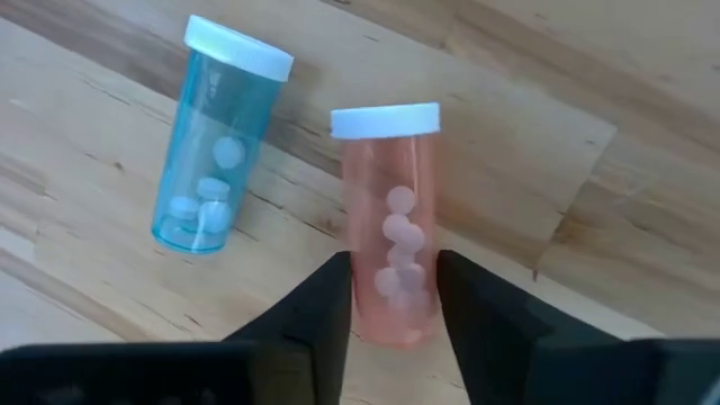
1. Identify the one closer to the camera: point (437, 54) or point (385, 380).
point (437, 54)
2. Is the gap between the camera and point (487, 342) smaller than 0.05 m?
no
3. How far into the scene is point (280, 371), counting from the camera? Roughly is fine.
around 0.04 m
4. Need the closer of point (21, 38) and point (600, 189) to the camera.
point (600, 189)
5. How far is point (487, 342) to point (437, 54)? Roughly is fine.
around 0.07 m
